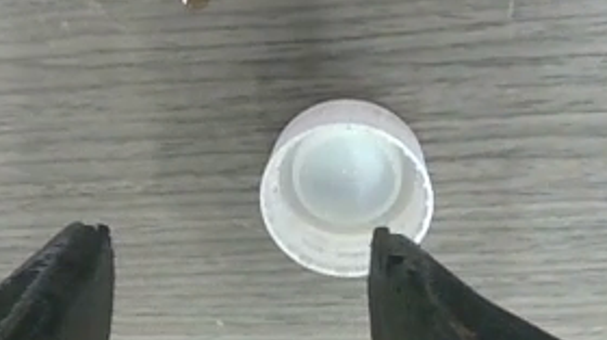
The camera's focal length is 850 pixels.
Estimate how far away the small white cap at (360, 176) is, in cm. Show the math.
Physical size ≈ 3.3 cm
Endpoints: (269, 233), (417, 142)
Apparent size = √((417 − 269)² + (233 − 142)²) = 174 px
Distance from the camera = focal length × physical size / apparent size = 850 × 3.3 / 174 = 16.1 cm
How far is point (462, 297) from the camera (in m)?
0.11
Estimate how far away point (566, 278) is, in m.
0.17
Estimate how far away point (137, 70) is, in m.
0.16
